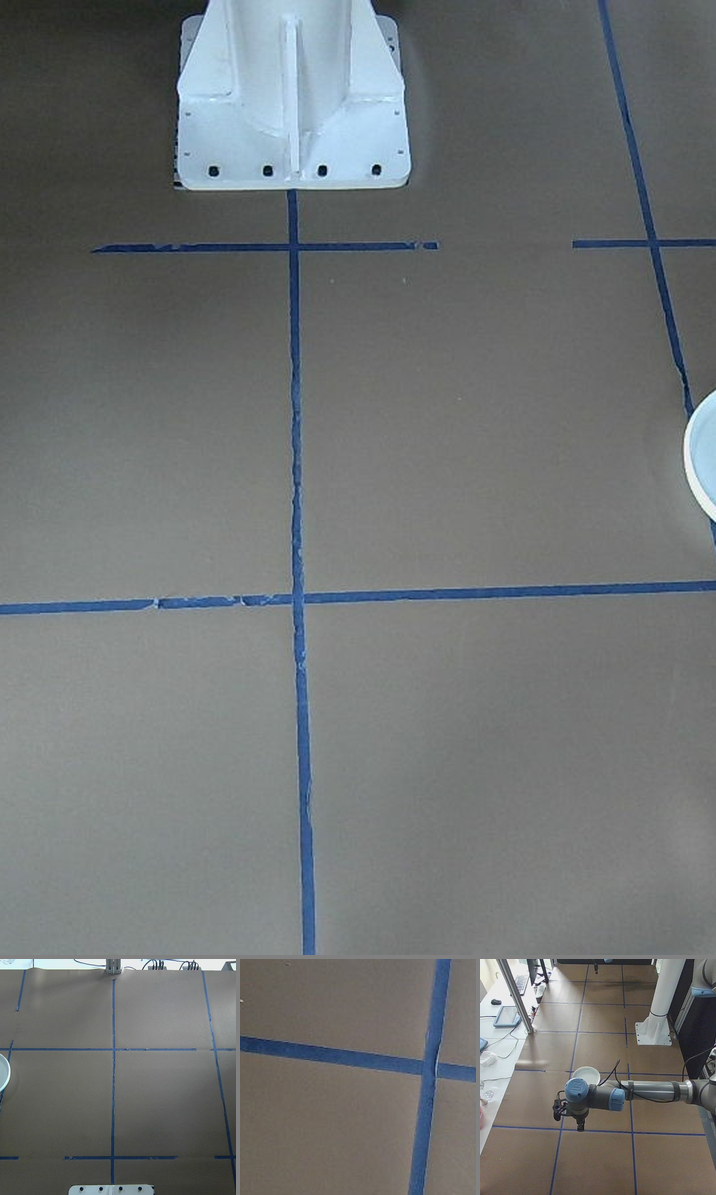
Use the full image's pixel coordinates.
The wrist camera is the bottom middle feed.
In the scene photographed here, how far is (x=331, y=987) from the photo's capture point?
1.182 feet

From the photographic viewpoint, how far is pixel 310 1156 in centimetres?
34.3

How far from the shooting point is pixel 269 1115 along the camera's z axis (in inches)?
13.66

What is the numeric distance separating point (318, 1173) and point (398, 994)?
13.0 cm

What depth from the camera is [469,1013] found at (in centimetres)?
35.9

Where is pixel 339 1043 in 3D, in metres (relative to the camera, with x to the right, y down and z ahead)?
(-0.012, -0.021, 0.355)

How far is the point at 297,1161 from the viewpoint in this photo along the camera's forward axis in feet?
1.12

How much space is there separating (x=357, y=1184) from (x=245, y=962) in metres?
0.16

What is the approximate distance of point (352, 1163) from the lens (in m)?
0.34

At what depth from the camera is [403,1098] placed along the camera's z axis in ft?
1.15

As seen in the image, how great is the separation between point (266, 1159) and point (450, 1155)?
0.12 meters

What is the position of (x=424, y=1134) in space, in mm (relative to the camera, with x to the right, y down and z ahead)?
(44, 38, 347)

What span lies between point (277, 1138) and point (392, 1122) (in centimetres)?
7.6

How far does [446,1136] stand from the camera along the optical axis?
34.7 cm
